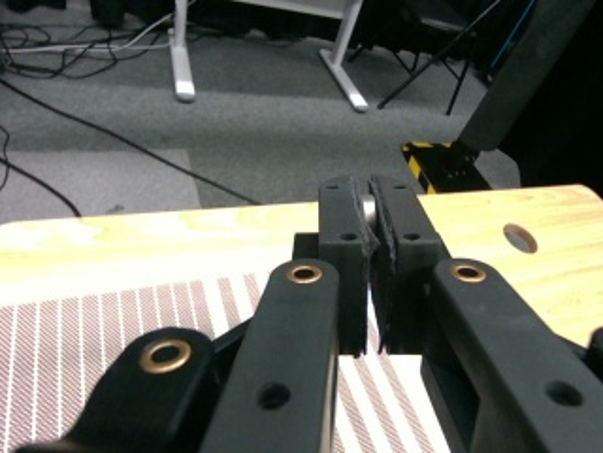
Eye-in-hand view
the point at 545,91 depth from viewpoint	4.6 feet
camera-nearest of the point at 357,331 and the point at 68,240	the point at 357,331
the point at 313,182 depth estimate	4.9 feet
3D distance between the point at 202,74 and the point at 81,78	1.5 feet
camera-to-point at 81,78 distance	5.1 feet
